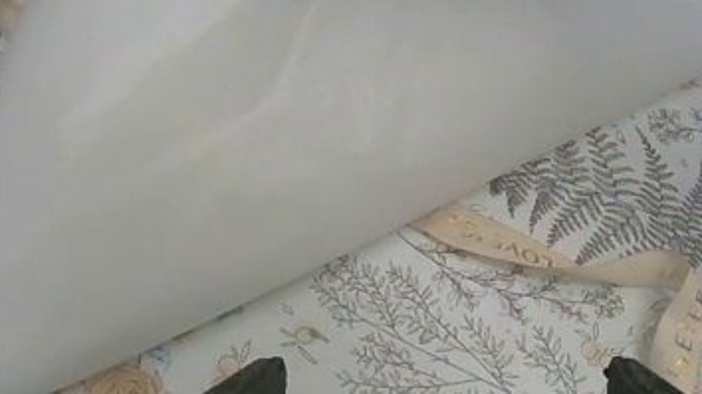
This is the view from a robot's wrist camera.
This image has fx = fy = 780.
Do we move right or left to line up with the white wrapping paper @ (288, 40)? Left
how far till the fingertips are even with the white wrapping paper @ (288, 40)
Round it. 8 inches
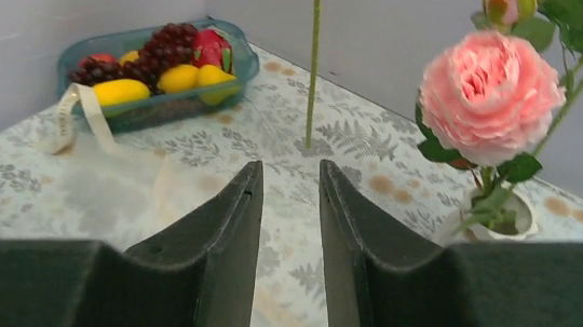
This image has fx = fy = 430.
Do we move right or left to line up with the vase @ (525, 222)? Right
how far till the fingertips are even with the vase @ (525, 222)
Round it. 4 inches
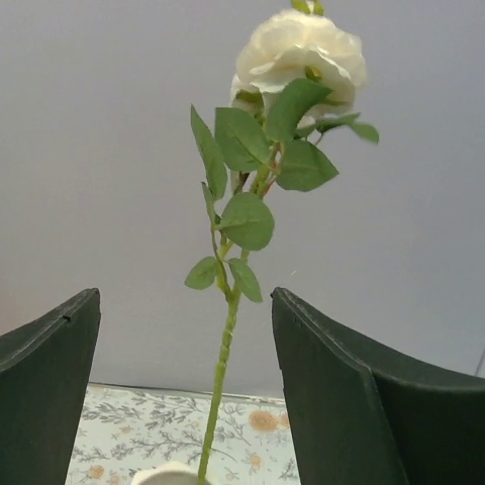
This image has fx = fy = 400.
Do we move right or left to line up with the cream-white bloom @ (294, 40)? Right
how far till the fingertips are even with the cream-white bloom @ (294, 40)
Round it. 6 inches
